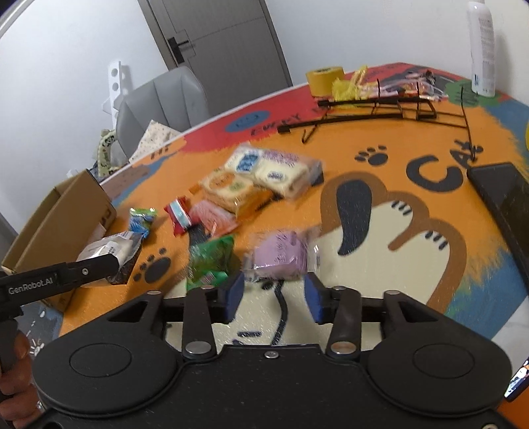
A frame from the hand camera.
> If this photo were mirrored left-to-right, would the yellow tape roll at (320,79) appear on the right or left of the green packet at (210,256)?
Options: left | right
left
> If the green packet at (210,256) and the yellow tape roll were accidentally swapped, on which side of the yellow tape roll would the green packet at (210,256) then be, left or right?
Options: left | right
right
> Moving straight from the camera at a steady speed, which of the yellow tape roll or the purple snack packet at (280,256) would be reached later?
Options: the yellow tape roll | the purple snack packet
the yellow tape roll
